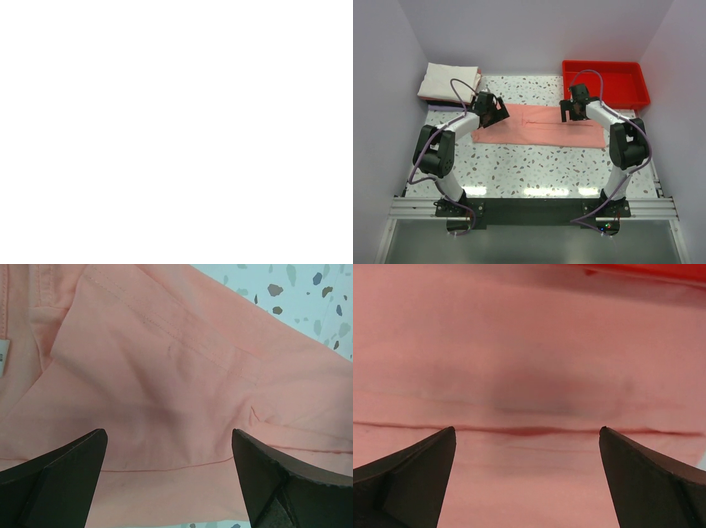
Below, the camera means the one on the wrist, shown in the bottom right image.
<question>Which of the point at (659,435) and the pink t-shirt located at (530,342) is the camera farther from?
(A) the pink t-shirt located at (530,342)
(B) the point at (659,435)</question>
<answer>(B)</answer>
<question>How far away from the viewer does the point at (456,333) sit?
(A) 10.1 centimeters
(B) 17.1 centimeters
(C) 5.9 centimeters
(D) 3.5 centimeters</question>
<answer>(B)</answer>
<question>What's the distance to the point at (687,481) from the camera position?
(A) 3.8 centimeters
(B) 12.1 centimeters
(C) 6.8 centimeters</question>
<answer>(C)</answer>
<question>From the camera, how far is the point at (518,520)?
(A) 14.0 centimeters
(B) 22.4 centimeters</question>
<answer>(B)</answer>
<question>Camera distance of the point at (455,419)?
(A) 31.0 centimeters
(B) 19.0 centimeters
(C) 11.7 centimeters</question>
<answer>(B)</answer>
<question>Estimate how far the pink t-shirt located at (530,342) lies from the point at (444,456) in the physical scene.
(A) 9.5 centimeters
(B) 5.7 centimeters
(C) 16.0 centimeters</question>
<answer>(A)</answer>
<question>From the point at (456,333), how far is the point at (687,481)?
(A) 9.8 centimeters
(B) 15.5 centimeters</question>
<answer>(B)</answer>
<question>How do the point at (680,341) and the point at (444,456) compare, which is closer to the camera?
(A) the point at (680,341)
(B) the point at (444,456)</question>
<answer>(B)</answer>
